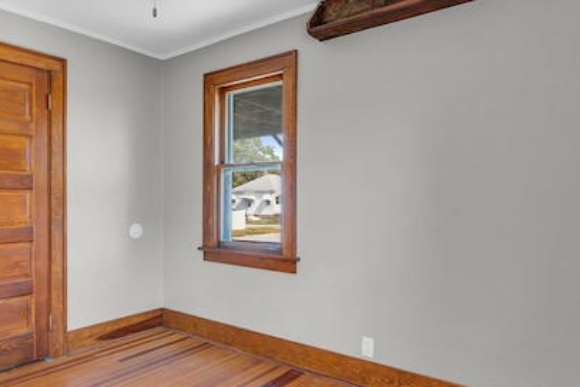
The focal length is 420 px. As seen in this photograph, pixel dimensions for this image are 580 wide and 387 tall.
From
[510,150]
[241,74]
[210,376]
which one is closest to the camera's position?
[510,150]

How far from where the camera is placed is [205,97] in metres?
3.79

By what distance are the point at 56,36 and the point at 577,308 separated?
3998 mm

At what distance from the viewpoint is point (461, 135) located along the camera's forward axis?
8.42 feet

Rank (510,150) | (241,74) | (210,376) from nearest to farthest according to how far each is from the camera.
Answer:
(510,150) → (210,376) → (241,74)

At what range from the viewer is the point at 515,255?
2.39 meters

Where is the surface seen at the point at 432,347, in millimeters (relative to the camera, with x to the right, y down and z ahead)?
(879, 962, 2630)

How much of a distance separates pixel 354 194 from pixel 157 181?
2142 mm

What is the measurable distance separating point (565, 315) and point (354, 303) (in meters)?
1.21

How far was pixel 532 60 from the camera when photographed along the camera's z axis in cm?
237

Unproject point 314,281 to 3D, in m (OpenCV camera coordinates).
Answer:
(0.17, 0.66, 3.13)

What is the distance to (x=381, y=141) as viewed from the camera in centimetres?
284

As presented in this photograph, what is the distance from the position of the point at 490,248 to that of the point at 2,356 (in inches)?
136

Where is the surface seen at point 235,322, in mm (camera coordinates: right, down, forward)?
(-477, 1120, 3581)

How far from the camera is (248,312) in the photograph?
3.50 meters

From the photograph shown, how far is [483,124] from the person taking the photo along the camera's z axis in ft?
8.19

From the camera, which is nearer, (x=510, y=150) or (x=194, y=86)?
(x=510, y=150)

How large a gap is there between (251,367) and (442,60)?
2.55 metres

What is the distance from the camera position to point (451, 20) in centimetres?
262

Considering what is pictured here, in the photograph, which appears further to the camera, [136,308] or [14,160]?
[136,308]

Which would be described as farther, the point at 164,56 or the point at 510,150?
the point at 164,56

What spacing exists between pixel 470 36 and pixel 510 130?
62 centimetres

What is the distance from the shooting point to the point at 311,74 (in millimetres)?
3164
